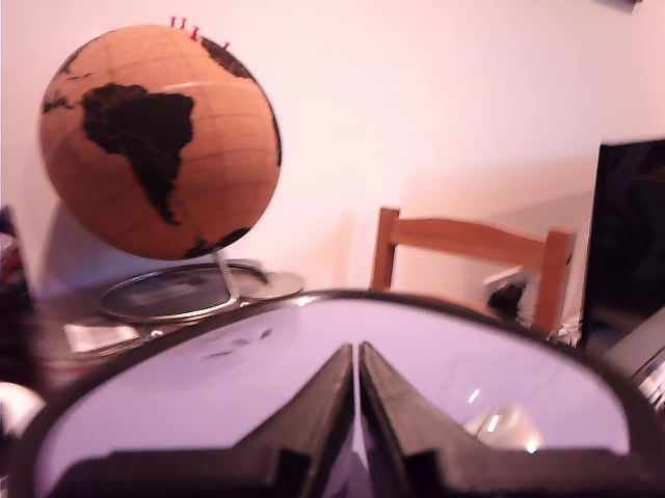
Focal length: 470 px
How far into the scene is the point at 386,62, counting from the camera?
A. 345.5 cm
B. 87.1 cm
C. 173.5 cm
B
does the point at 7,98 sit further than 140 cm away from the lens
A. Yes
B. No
B
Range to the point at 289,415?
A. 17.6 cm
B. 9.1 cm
B
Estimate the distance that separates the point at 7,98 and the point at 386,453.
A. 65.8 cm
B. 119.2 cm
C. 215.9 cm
A
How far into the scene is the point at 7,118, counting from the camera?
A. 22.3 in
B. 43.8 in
A
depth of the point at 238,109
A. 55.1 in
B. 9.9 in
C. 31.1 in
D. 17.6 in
D
